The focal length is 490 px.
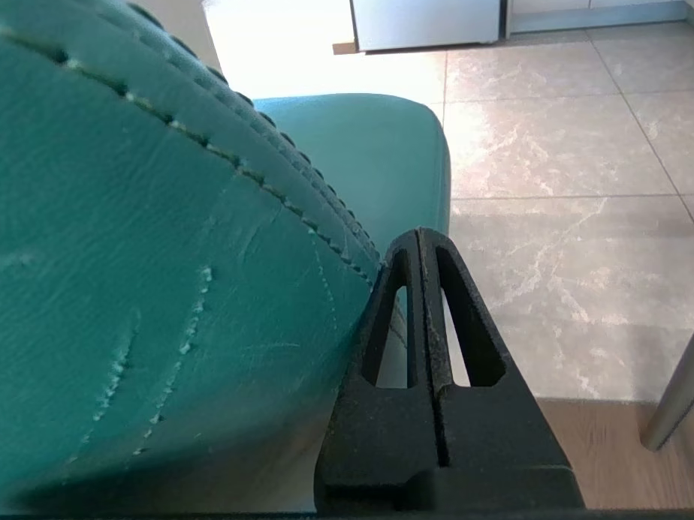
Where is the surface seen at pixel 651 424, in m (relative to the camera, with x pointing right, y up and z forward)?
(0.480, -0.259, 0.733)

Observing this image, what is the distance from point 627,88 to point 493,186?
0.753m

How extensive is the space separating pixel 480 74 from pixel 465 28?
319mm

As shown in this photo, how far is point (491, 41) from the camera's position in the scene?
2.053 metres

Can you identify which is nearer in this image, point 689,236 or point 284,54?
point 689,236

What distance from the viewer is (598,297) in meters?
0.984

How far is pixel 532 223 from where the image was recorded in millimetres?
1185

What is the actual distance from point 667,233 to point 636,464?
0.599m

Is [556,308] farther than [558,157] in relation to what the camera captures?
No

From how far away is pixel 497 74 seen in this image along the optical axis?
184.9 centimetres

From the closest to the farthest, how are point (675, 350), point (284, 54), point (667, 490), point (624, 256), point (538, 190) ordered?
1. point (667, 490)
2. point (675, 350)
3. point (624, 256)
4. point (538, 190)
5. point (284, 54)

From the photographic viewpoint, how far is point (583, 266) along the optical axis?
105.2cm

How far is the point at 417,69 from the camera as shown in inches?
77.98

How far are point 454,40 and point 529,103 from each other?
24.32 inches

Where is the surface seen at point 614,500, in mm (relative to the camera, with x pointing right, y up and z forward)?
(399, -360, 696)

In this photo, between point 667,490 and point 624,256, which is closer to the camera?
point 667,490

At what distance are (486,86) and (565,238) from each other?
2.907 ft

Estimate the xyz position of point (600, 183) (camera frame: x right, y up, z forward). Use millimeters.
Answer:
(681, 206, 1264)

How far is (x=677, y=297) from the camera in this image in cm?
95.1

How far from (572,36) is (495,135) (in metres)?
0.881

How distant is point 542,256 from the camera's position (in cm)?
109.5

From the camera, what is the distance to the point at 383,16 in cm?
207.0

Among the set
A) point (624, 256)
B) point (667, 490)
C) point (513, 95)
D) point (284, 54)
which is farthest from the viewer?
point (284, 54)
